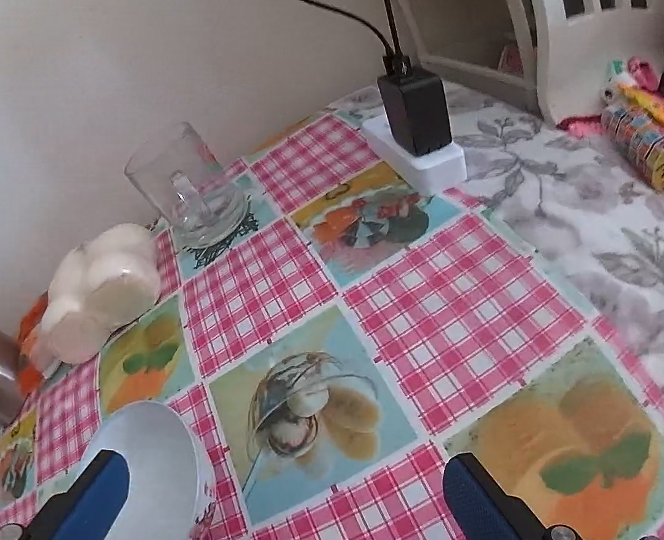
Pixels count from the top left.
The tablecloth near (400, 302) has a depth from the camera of 25 cm.
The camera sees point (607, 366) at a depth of 17 cm.
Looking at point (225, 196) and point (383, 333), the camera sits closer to point (383, 333).
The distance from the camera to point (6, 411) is 34 cm.
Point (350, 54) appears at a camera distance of 50 cm.
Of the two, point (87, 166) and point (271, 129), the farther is point (271, 129).
